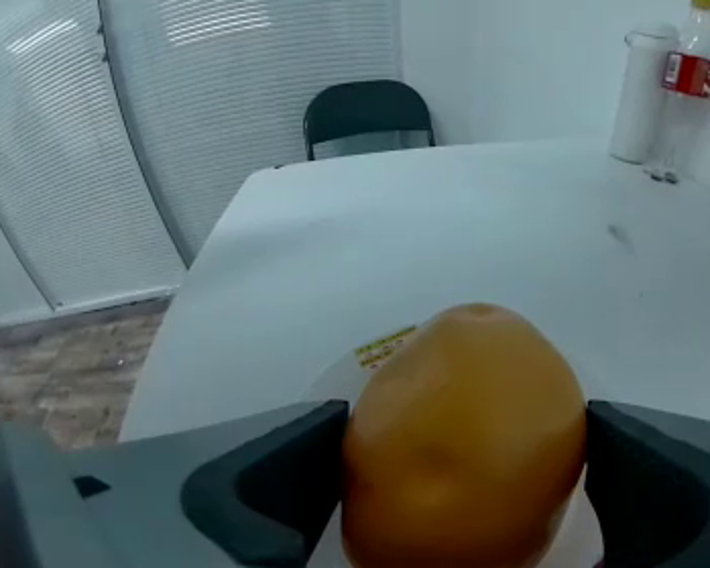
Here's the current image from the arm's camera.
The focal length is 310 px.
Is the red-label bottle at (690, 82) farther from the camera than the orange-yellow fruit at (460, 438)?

yep

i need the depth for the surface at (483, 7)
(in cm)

72.1

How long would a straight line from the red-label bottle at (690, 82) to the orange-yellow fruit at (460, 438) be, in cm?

43.1

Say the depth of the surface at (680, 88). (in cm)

17.2

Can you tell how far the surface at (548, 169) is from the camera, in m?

0.320

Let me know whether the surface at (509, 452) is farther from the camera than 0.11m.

nope

